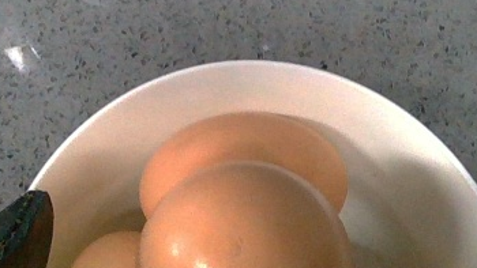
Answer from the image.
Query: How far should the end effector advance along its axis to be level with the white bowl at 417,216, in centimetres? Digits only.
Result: 2.9
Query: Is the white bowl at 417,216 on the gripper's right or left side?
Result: right
